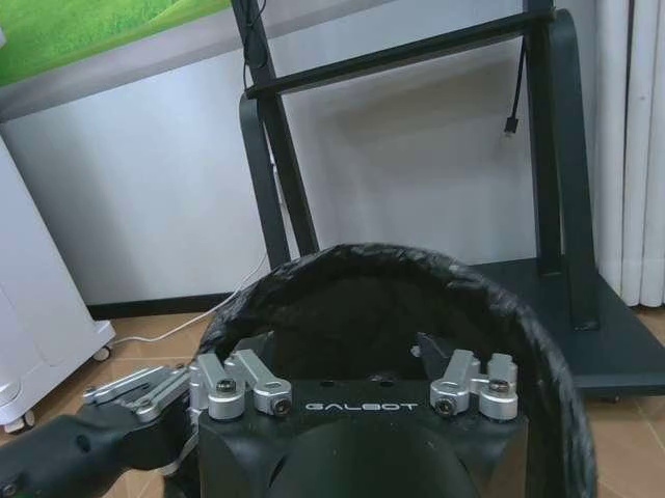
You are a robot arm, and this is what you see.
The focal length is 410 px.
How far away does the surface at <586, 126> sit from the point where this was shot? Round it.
About 30 inches.

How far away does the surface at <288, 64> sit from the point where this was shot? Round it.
About 37 inches.

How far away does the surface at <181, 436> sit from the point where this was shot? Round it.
About 9 inches.

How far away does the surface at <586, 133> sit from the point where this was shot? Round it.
About 30 inches.

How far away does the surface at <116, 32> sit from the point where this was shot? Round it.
About 40 inches.

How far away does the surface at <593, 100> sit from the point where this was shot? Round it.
About 29 inches.

